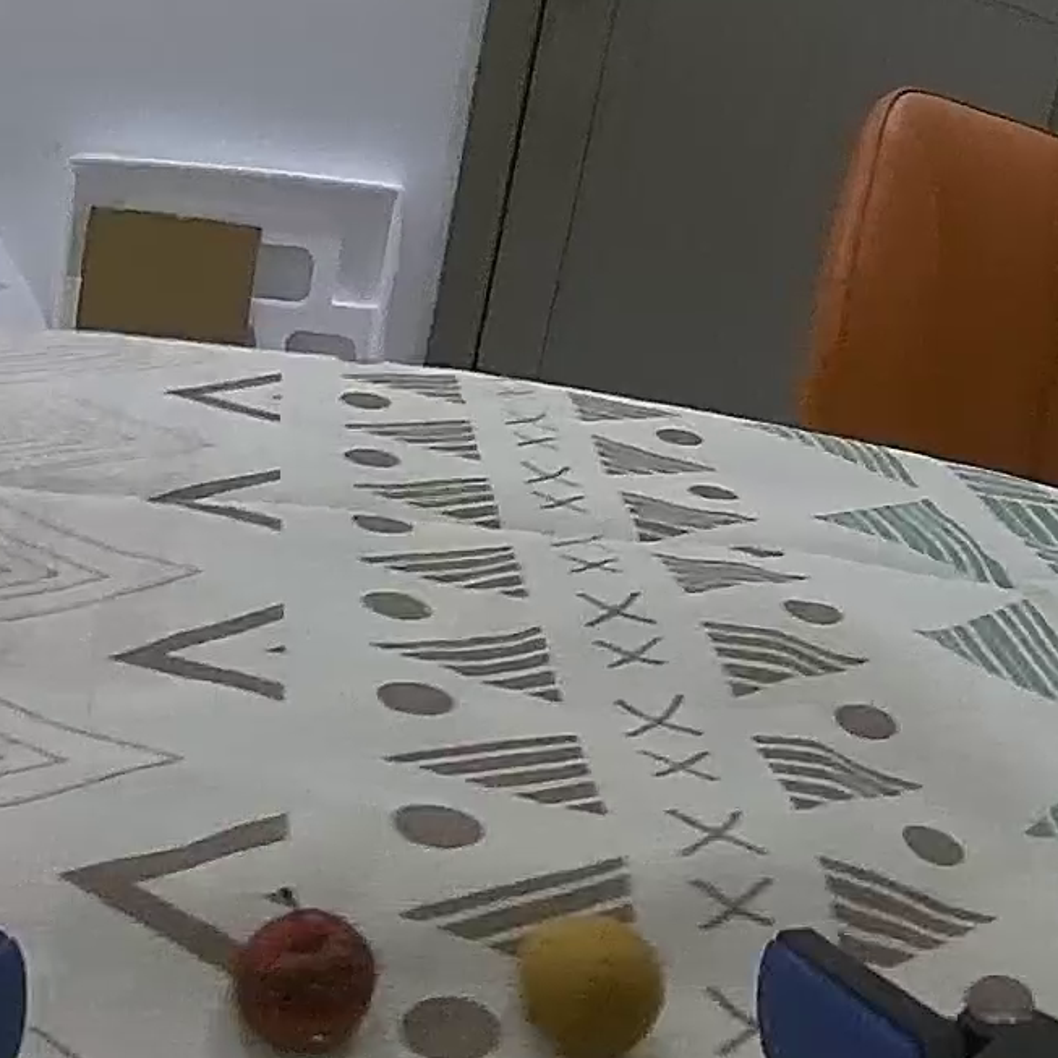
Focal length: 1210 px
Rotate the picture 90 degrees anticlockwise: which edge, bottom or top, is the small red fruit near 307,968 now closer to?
bottom
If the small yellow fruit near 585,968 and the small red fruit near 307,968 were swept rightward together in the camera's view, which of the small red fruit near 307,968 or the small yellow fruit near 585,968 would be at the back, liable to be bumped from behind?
the small red fruit
